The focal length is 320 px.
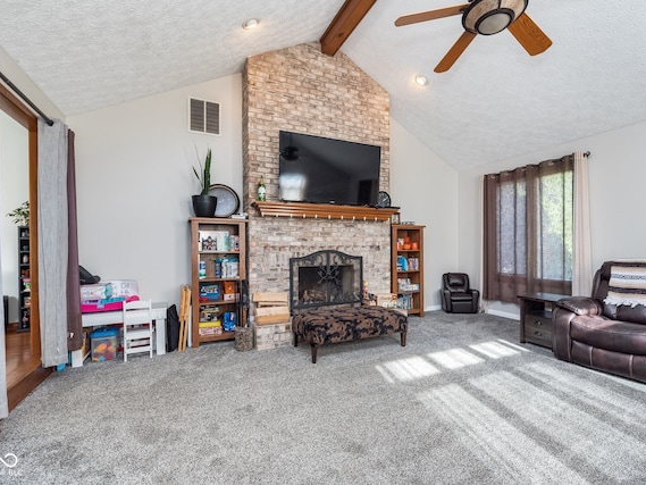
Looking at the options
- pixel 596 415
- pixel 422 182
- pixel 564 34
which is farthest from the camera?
pixel 422 182

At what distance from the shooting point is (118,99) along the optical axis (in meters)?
3.75

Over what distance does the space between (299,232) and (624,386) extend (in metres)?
3.56

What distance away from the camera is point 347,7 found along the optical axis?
142 inches

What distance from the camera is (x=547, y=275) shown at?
441 cm

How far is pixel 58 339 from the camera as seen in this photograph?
2885mm

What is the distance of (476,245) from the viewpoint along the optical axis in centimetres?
560

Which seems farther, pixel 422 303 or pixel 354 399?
pixel 422 303

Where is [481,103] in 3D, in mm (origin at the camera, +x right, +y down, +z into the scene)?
(2142, -1862, 4171)

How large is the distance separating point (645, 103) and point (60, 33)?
549cm

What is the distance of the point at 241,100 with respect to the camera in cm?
438

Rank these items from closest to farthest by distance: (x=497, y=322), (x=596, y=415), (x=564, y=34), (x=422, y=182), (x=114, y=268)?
1. (x=596, y=415)
2. (x=564, y=34)
3. (x=114, y=268)
4. (x=497, y=322)
5. (x=422, y=182)

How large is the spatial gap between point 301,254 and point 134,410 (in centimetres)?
245

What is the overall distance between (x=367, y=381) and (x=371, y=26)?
160 inches

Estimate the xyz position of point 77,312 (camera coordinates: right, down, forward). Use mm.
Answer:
(-2352, 676, 3128)

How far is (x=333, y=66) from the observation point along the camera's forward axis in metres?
4.55

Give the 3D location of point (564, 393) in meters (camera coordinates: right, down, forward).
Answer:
(1.90, 1.19, 2.42)

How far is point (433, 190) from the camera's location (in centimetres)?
575

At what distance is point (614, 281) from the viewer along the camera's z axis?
3221 millimetres

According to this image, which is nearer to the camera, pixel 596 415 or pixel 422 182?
pixel 596 415

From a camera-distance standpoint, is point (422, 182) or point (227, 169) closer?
point (227, 169)

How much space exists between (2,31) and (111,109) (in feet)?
5.35

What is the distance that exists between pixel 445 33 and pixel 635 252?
333 centimetres
